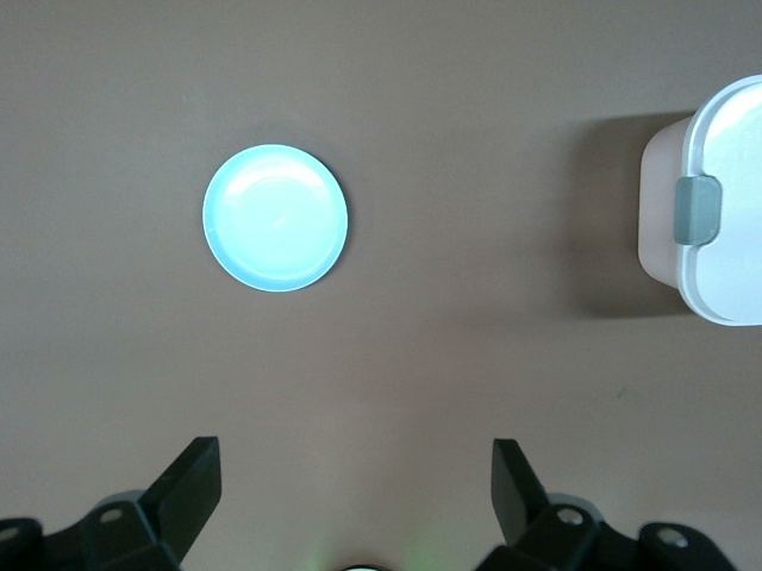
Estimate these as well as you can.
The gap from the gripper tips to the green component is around 433 mm.
